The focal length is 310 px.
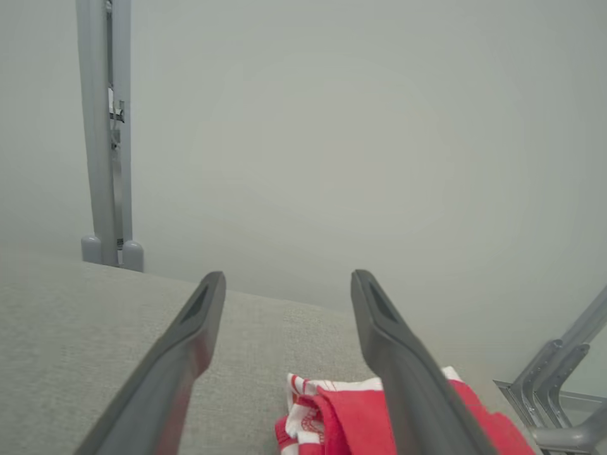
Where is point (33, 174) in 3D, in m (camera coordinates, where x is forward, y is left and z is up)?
(0.539, 0.495, 0.100)

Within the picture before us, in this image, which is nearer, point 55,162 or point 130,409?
point 130,409

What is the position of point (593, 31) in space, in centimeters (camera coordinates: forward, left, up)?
(46.9, -41.8, 28.3)

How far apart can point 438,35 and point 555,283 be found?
1.696 feet

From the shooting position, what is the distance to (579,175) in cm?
54.8

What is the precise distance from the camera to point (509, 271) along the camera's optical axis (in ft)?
2.036

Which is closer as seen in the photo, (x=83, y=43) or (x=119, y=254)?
(x=83, y=43)

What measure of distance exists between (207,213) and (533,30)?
22.94 inches

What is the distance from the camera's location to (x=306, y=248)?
60.7 cm

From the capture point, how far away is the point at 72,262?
332 millimetres

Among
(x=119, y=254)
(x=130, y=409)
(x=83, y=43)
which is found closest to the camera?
(x=130, y=409)

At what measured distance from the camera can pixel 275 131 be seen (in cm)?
52.8

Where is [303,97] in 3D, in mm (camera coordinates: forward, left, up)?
(508, 1, 204)

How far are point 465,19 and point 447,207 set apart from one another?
0.923ft

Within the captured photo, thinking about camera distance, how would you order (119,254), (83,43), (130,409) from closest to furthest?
(130,409) → (83,43) → (119,254)

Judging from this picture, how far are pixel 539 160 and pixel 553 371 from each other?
482 mm

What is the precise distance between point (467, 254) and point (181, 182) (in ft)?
1.809

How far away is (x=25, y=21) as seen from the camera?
451 mm

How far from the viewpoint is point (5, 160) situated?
52.6 cm

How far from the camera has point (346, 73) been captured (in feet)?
1.624

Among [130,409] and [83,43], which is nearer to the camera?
[130,409]

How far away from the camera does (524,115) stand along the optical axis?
1.689 feet

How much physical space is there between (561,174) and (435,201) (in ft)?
0.680
